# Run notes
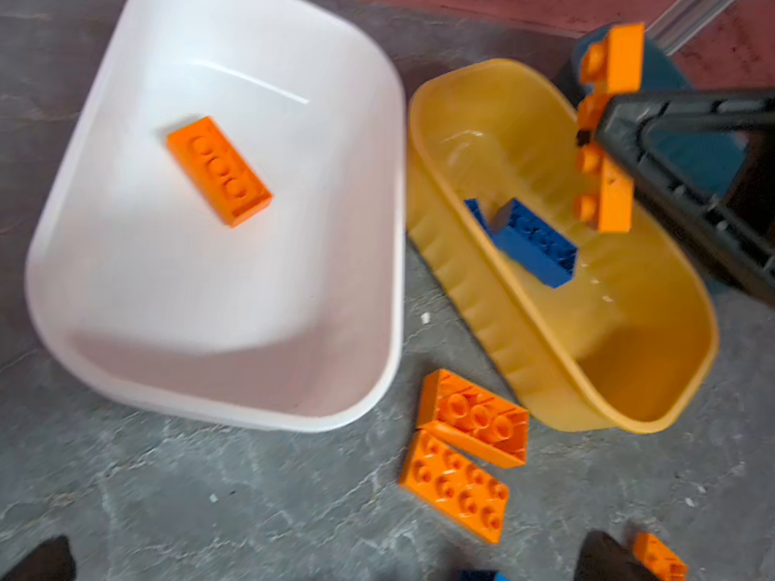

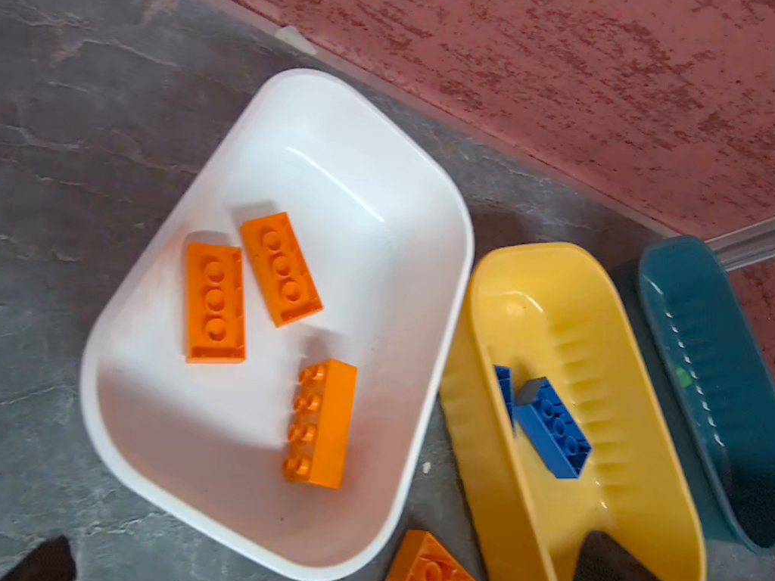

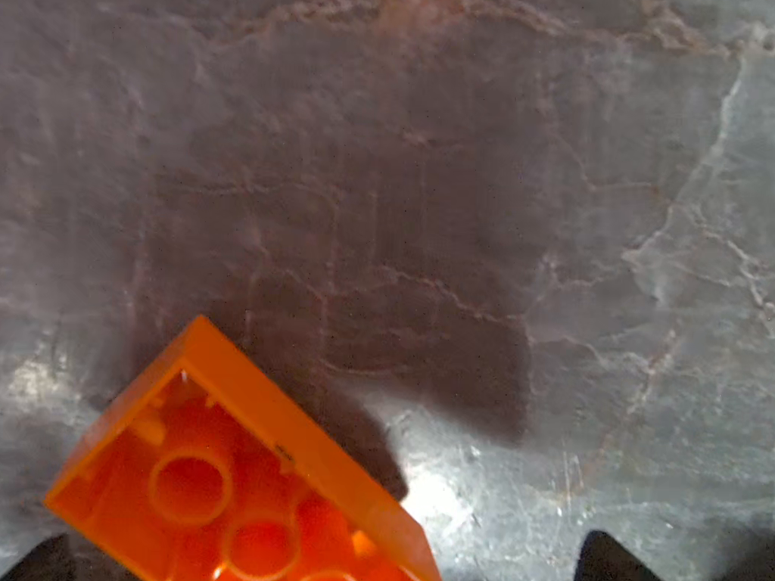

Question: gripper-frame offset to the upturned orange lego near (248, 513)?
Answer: The move is 0.012 m to the left, 0.015 m up and 0.001 m back.

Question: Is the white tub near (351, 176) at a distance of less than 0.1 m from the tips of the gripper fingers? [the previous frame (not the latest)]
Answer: No

